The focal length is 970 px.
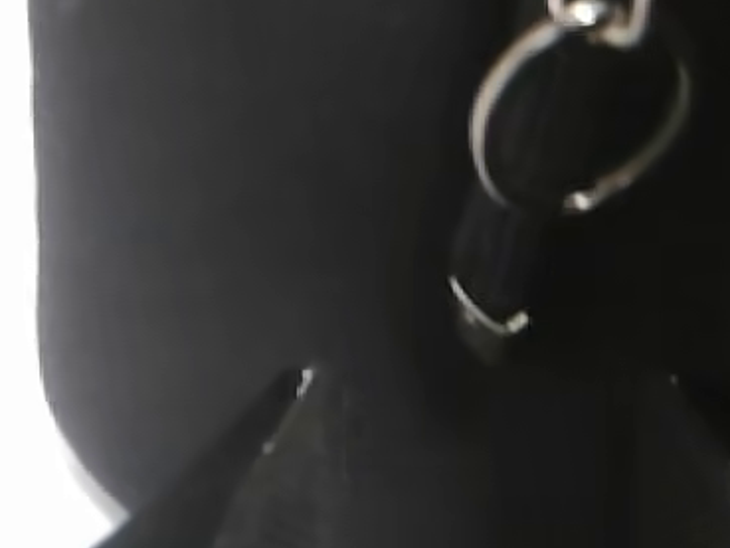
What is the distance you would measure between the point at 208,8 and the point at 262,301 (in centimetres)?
3.7

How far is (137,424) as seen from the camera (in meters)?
0.147

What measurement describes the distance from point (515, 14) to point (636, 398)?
0.043 metres

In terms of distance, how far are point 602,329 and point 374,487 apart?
0.037 metres

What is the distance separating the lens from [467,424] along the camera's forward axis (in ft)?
0.371

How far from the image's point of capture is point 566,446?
0.357 feet

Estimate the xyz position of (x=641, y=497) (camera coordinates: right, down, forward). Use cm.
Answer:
(3.1, 2.5, 10.9)

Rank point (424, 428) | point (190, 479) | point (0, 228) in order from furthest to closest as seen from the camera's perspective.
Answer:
1. point (0, 228)
2. point (424, 428)
3. point (190, 479)

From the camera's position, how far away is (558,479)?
111 mm

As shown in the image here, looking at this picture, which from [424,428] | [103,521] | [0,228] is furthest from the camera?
[0,228]

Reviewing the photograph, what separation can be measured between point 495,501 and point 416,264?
0.030 m

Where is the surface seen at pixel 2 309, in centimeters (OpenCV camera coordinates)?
(-6.3, 0.6, 18.2)

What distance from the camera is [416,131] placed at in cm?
10.1

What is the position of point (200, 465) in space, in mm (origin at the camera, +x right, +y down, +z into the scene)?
(-15, 17, 95)

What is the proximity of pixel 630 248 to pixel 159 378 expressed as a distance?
0.071 m

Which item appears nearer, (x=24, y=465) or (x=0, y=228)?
(x=24, y=465)

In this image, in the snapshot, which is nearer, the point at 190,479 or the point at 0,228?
the point at 190,479

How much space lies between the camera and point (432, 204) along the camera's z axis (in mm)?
105

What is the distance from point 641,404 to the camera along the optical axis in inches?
4.41

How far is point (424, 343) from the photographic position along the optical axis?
0.369 ft

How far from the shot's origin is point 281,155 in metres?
0.111
